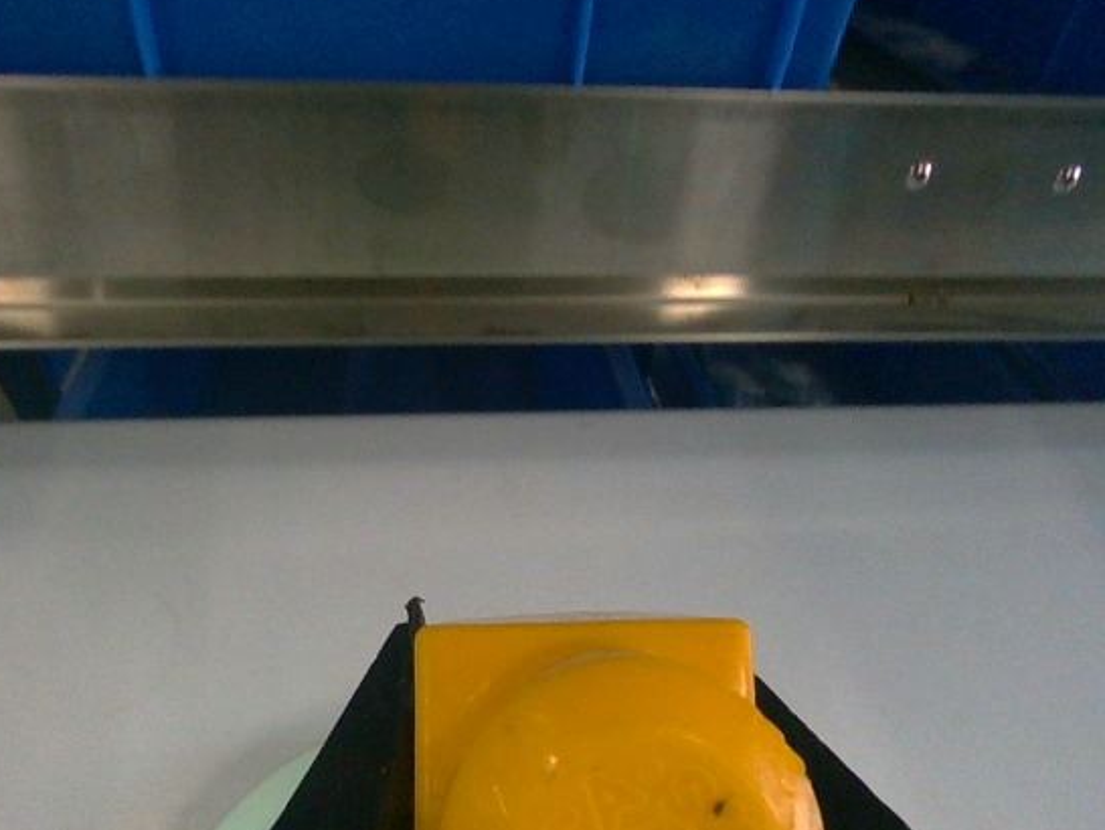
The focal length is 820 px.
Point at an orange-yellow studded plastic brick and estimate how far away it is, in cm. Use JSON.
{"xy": [612, 794], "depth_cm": 6.0}
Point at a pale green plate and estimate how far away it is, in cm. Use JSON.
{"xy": [251, 818], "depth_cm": 26.6}
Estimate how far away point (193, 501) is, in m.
0.369
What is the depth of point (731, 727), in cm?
6.2
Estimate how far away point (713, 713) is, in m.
0.063
